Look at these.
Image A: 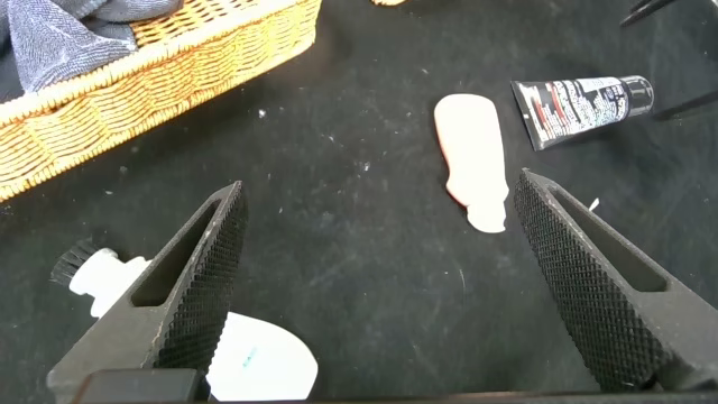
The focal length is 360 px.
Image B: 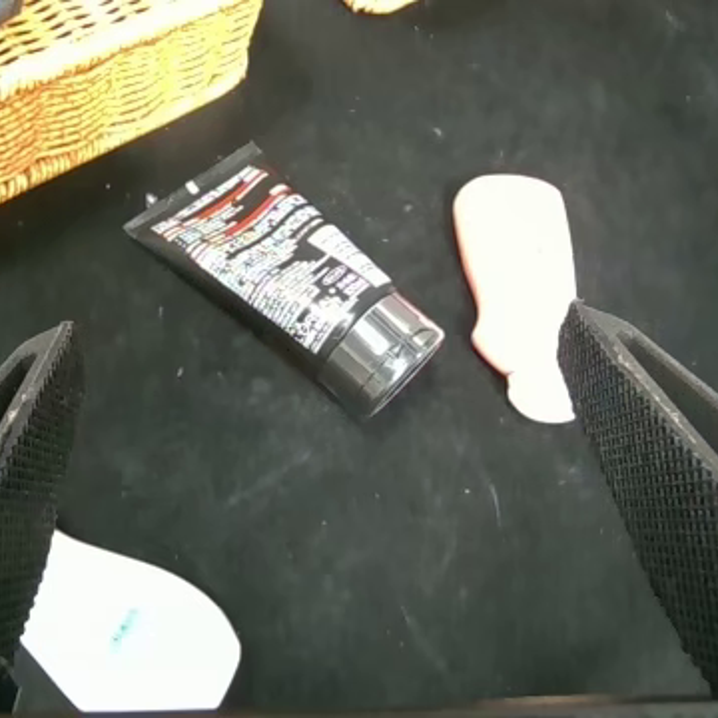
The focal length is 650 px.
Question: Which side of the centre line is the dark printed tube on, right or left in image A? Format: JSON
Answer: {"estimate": "right"}

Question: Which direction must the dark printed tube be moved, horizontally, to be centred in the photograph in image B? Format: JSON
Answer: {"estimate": "right"}

